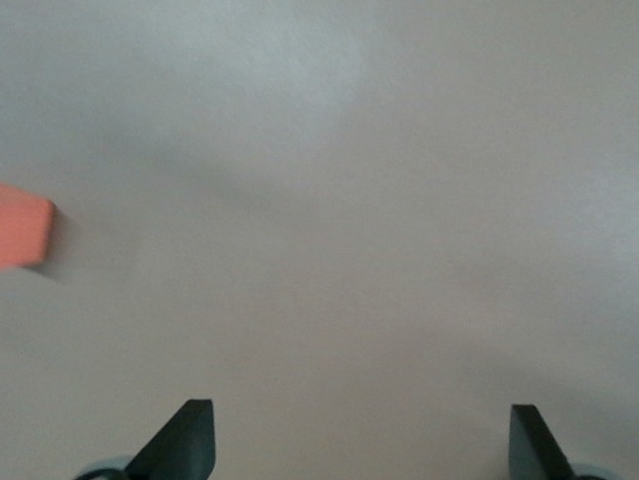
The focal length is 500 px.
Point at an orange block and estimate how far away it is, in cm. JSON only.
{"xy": [7, 225], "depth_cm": 42.6}
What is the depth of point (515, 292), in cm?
43.8
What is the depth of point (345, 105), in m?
0.425
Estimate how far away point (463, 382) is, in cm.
45.4
